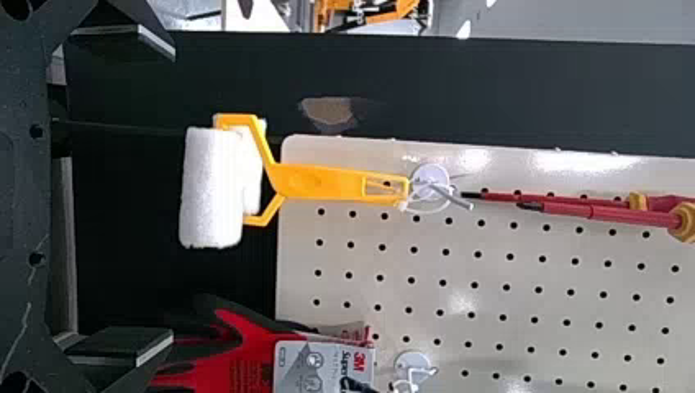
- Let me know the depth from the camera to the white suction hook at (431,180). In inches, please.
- 12.4 inches
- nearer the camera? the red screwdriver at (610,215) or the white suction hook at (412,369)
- the red screwdriver
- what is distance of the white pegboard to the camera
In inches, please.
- 12.8 inches
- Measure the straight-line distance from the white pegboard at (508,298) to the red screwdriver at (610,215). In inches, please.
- 5.0 inches
